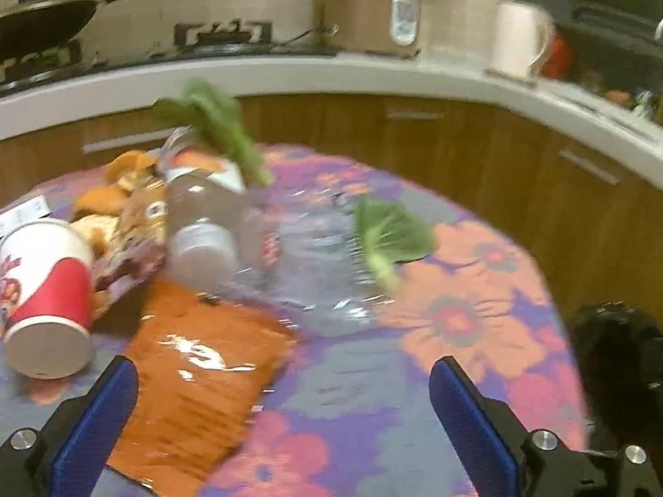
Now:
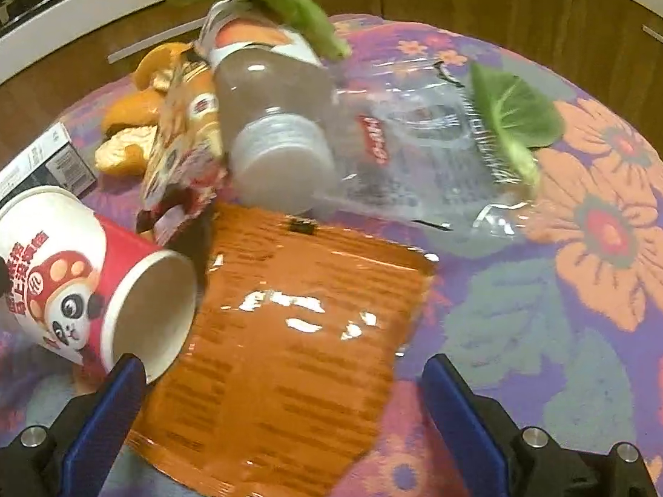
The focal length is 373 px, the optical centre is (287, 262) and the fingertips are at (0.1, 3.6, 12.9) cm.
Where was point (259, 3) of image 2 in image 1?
[208, 136]
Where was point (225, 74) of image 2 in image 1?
[174, 189]
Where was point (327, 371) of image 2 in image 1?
[213, 393]
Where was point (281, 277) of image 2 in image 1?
[189, 329]
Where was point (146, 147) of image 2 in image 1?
[107, 232]
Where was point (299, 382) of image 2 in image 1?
[194, 397]
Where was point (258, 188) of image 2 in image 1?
[183, 271]
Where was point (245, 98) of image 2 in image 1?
[185, 209]
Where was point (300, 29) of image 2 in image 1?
[235, 161]
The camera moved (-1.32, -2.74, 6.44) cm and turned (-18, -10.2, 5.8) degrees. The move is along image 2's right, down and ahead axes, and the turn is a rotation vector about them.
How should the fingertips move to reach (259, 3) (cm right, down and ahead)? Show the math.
Match in image 1: (208, 136)
Lens distortion: too large to triangulate
Estimated depth: about 18.4 cm
Right of the camera: about -1.7 cm
Down from the camera: about -15.5 cm
From the fingertips = (right, down, depth) - fingertips = (-1.7, -15.5, 18.4) - (0.1, 3.6, 12.9) = (-1.8, -19.1, 5.5) cm
Between the fingers? no
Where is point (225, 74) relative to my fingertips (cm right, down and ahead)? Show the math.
Match in image 1: (174, 189)
Lens distortion: too large to triangulate
Estimated depth: about 14.7 cm
Right of the camera: about -2.7 cm
Down from the camera: about -8.2 cm
From the fingertips = (right, down, depth) - fingertips = (-2.7, -8.2, 14.7) - (0.1, 3.6, 12.9) = (-2.8, -11.8, 1.8) cm
Between the fingers? no
